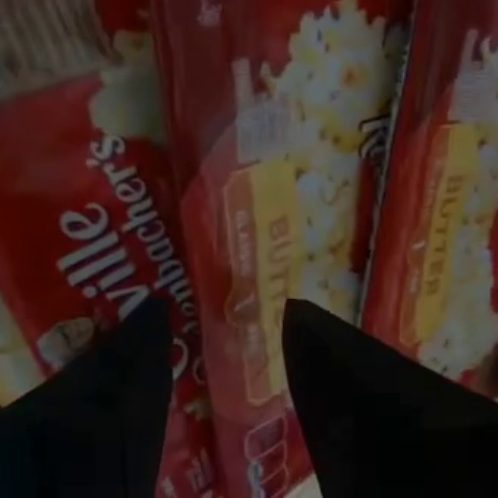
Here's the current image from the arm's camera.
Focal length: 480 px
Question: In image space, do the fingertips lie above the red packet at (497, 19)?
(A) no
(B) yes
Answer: (A)

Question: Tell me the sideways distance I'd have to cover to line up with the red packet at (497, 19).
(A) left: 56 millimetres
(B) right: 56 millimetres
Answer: (B)

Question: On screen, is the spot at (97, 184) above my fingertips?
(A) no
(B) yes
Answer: (B)

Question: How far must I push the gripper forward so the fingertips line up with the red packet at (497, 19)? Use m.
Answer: 0.016 metres

